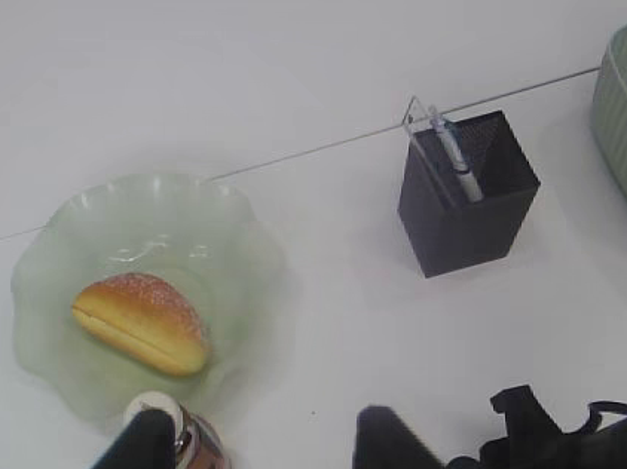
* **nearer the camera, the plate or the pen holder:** the pen holder
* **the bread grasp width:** 6.1 centimetres
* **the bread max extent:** 10.7 centimetres
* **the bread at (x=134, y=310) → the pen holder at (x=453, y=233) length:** 24.7 centimetres
